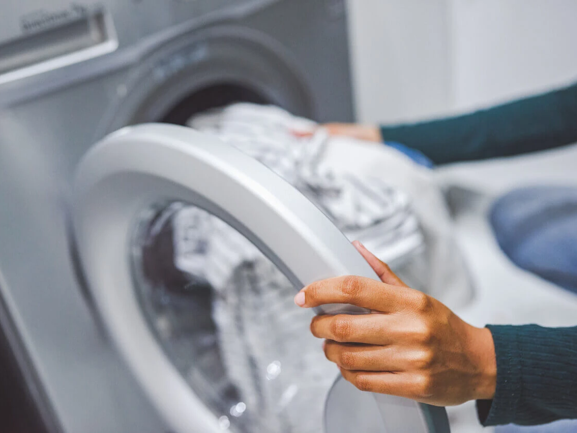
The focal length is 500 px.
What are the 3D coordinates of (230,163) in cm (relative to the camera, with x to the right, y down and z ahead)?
(-4, -4, 34)

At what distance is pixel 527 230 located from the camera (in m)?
0.82

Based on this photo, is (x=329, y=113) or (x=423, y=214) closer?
(x=423, y=214)

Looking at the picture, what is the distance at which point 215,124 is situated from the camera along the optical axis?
0.63 meters

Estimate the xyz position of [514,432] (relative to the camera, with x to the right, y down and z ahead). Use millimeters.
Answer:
(227, 216, 506)

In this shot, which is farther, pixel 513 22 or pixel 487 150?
pixel 513 22

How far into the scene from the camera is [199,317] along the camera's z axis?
2.29ft

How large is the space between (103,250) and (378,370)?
0.32m

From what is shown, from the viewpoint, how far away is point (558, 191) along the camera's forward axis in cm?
87

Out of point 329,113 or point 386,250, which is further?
point 329,113

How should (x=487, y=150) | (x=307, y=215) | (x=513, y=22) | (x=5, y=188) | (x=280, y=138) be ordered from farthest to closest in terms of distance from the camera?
(x=513, y=22), (x=487, y=150), (x=280, y=138), (x=5, y=188), (x=307, y=215)

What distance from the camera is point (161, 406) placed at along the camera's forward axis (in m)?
0.60

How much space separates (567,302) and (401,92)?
47cm

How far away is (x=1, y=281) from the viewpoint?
52 cm

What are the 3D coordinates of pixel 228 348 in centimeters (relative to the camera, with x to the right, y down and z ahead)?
(-8, 17, 64)

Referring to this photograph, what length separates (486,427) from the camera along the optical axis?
446 mm

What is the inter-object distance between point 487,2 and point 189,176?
0.84 meters

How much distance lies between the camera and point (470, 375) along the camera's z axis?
1.16ft

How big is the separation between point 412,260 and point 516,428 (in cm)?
19

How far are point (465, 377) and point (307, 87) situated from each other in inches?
20.5

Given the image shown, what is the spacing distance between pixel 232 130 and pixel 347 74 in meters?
0.31

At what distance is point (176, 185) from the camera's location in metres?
0.38

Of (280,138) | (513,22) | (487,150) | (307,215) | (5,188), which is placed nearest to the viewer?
(307,215)
